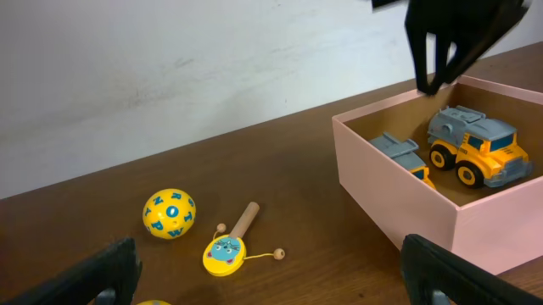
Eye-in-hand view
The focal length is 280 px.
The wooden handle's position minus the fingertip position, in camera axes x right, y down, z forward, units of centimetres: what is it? [-3.0, 4.6, 25.4]
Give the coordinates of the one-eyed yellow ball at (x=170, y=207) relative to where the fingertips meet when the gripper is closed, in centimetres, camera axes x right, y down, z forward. [-12.1, 3.1, 23.6]
